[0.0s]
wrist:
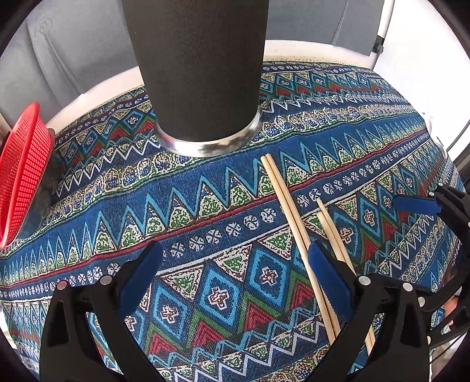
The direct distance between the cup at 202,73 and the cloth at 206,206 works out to 3.8 inches.
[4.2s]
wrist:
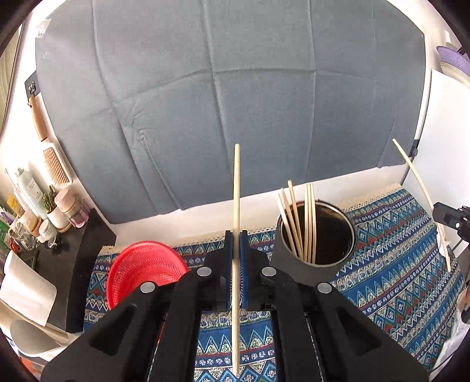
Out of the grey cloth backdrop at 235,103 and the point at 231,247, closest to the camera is the point at 231,247.
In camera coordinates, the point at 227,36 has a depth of 8.9 inches.
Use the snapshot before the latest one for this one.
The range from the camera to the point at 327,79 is 9.5 inches.
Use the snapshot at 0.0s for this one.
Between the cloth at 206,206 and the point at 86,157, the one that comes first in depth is the cloth at 206,206.
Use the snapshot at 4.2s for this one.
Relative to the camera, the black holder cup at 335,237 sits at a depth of 9.1 inches.
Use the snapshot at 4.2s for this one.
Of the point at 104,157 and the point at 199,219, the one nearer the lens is the point at 104,157.
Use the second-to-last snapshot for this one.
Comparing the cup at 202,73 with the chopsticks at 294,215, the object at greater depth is the chopsticks.
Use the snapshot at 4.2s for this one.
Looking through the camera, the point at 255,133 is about 14.2 inches away.
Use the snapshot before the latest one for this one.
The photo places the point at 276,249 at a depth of 4.8 inches.
